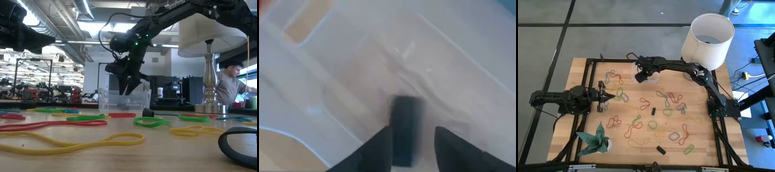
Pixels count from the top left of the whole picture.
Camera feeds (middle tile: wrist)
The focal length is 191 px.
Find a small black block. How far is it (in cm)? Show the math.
Position in the image: (404, 126)
Opposite edges: (401, 166), (407, 96)
Apparent span = sqrt((407 - 401)^2 + (166 - 96)^2) = 70 px
True span: about 5.3 cm
Depth = focal length * true span / apparent span = 191 * 5.3 / 70 = 14.5 cm
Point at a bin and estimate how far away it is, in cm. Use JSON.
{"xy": [278, 65], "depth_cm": 17.1}
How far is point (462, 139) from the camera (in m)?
0.086
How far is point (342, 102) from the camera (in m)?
0.167
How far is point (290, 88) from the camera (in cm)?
17.0
